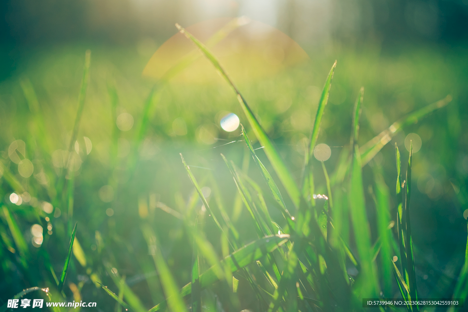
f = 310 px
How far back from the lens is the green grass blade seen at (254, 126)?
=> 10.8 centimeters
